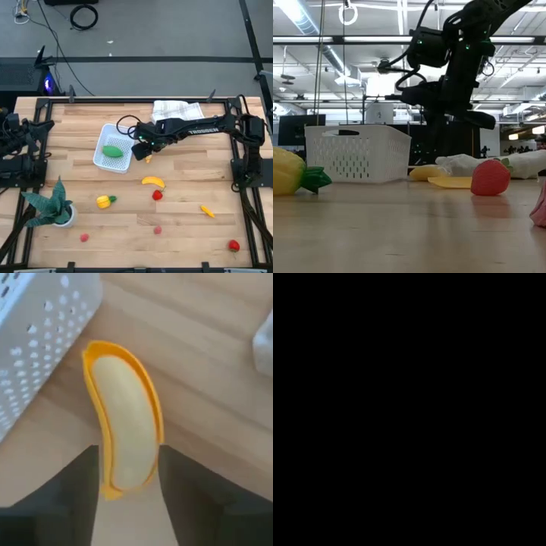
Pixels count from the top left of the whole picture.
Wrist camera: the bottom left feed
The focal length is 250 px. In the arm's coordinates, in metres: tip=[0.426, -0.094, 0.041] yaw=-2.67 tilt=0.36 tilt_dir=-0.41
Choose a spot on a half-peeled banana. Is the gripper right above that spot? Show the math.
Half-peeled banana: pixel (125, 428)
Going straight down, the gripper lands at: (138, 442)
Error right in the picture ~ -0.007 m
Error up in the picture ~ 0.008 m
Picture right, in the arm's axes = (cos(yaw), sin(yaw)) = (cos(-2.67), sin(-2.67)) = (-0.891, -0.454)
Picture up, in the arm's axes = (-sin(yaw), cos(yaw)) = (0.454, -0.891)
Move = error right * picture right + error up * picture up = -0.007 * (-0.891, -0.454) + 0.008 * (0.454, -0.891) = (0.010, -0.004) m
New position = tip + move = (0.426, -0.094) + (0.010, -0.004) = (0.436, -0.098) m
Length of the move = sqrt(0.010**2 + (-0.004)**2) = 0.011 m
Lined up (within 0.02 m)? 0.011 < 0.02, so yes
